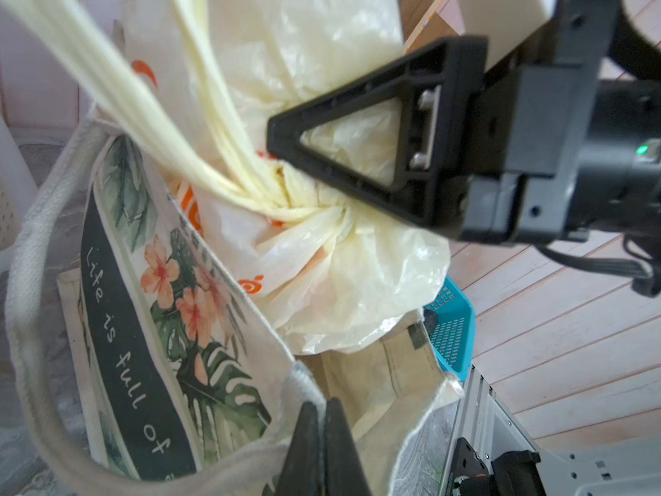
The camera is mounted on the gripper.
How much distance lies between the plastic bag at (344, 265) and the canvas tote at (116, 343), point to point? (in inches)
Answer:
6.3 in
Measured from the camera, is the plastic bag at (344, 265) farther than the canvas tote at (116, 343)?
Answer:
Nope
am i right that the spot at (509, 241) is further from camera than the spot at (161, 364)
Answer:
Nope
